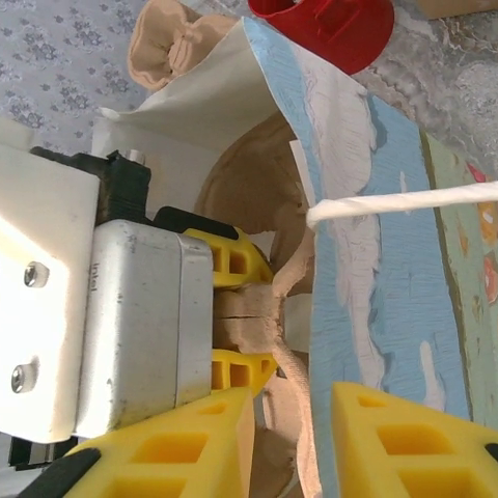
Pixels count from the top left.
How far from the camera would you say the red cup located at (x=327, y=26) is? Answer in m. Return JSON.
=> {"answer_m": 0.359}
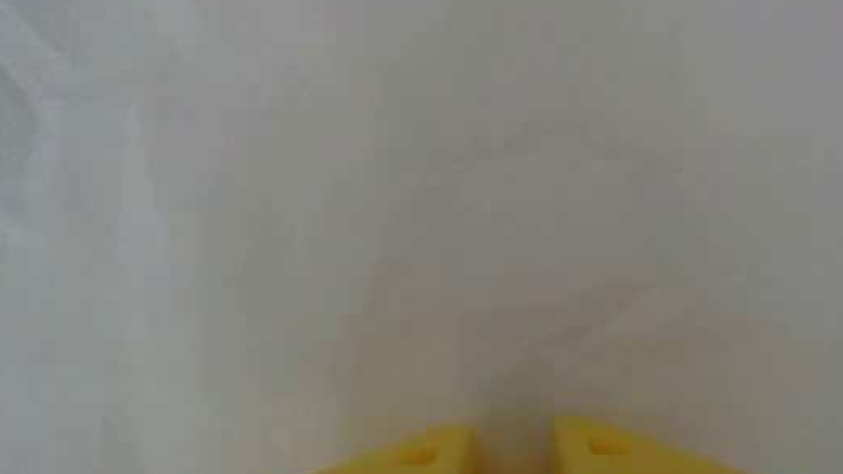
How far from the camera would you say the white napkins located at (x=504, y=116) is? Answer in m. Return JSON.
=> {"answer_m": 0.095}
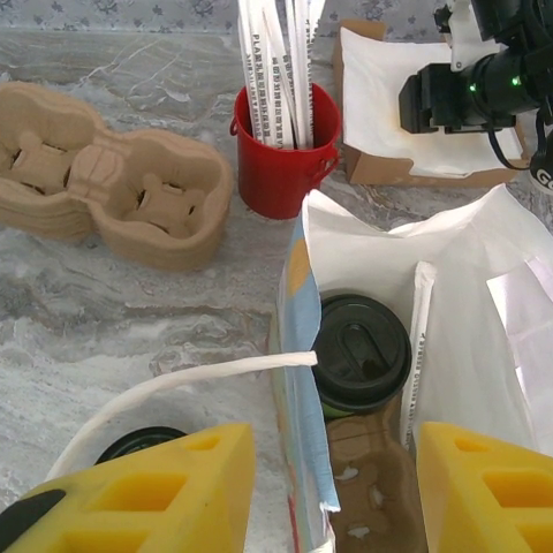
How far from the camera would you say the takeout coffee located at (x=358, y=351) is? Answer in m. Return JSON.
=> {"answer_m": 0.325}
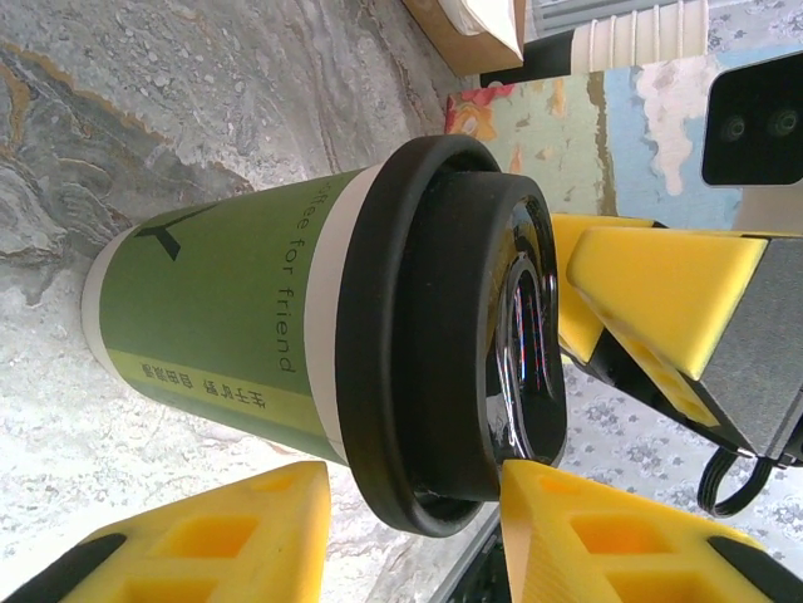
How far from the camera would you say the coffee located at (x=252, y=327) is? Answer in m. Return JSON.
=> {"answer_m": 0.106}
